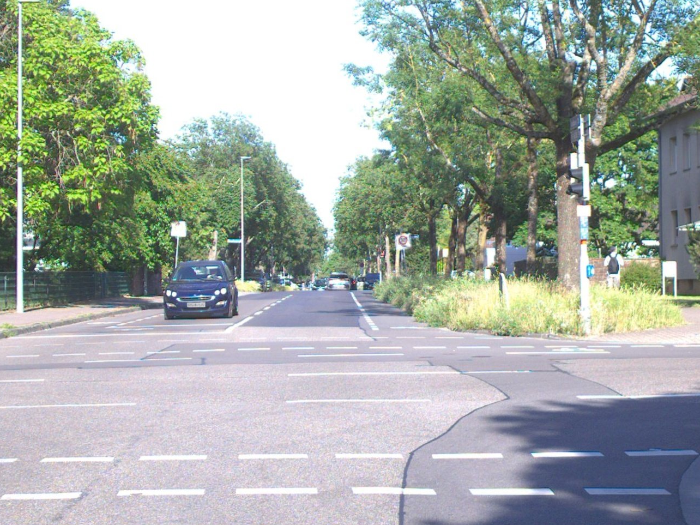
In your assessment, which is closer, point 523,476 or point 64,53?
point 523,476

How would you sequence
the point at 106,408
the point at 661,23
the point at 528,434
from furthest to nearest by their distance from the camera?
1. the point at 661,23
2. the point at 106,408
3. the point at 528,434

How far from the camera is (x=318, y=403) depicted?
18582mm

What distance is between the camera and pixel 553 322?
109 ft

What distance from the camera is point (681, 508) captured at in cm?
1091

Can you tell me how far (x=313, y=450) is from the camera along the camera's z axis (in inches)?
552

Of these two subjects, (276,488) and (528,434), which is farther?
(528,434)

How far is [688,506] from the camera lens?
11009 mm

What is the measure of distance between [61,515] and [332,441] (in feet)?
13.5

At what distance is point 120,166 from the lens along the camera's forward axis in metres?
53.0

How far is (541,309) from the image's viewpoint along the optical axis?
33.8 metres

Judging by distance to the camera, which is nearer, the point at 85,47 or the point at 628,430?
the point at 628,430

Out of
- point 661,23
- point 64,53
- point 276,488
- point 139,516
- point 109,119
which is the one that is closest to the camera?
point 139,516

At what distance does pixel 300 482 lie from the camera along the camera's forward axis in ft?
39.2

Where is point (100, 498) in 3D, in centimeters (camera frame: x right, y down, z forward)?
(-150, 141, 1127)

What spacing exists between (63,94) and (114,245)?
16.0 m

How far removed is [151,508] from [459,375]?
11.5 meters

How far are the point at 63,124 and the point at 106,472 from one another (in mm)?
43047

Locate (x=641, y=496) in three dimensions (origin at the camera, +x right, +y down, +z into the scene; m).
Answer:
(1.78, 1.42, 11.41)

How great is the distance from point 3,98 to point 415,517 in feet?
138

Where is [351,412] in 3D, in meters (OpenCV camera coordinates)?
(0.02, 1.37, 17.24)

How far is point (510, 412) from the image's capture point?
1707cm

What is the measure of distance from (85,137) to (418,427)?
4055 cm
